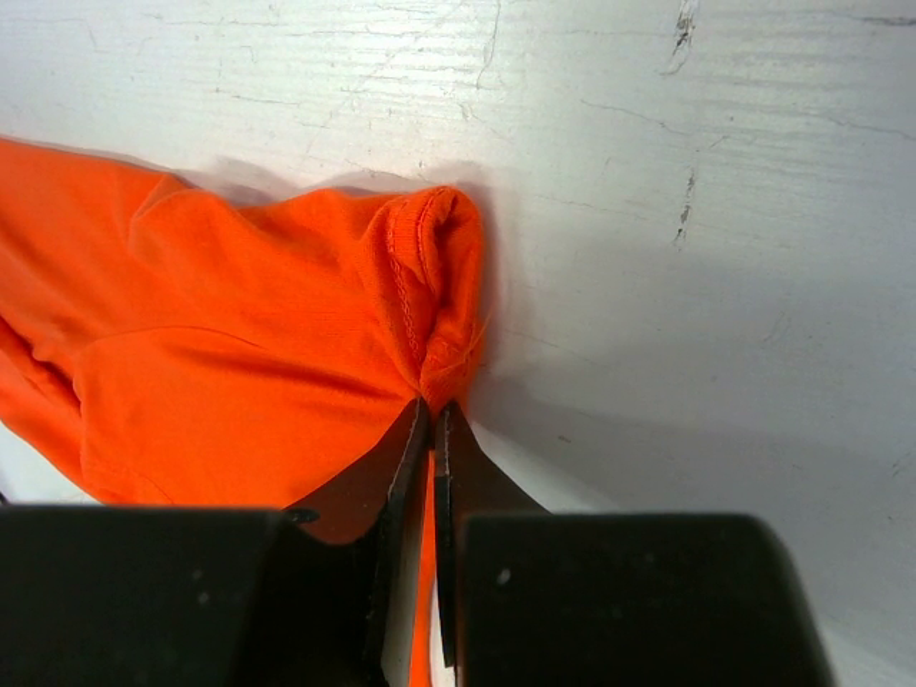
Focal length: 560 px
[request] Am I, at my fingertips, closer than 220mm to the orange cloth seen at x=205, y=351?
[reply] Yes
